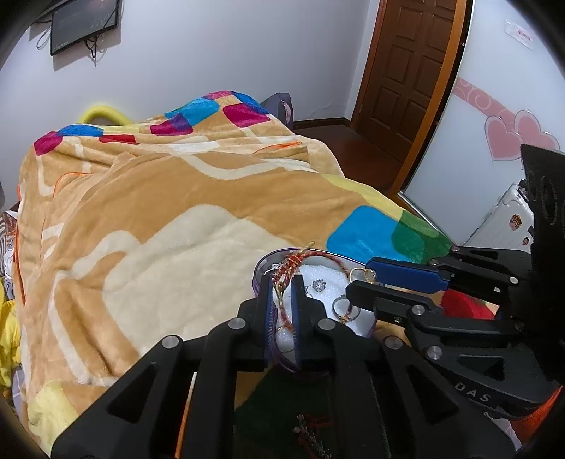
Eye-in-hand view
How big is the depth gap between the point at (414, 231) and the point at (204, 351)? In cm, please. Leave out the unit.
18.3
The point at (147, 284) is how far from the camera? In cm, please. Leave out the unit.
16.3
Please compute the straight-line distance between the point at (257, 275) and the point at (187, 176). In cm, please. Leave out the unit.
15.8
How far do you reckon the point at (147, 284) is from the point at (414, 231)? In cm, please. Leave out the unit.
30.8
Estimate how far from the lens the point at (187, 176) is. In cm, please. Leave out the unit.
23.8
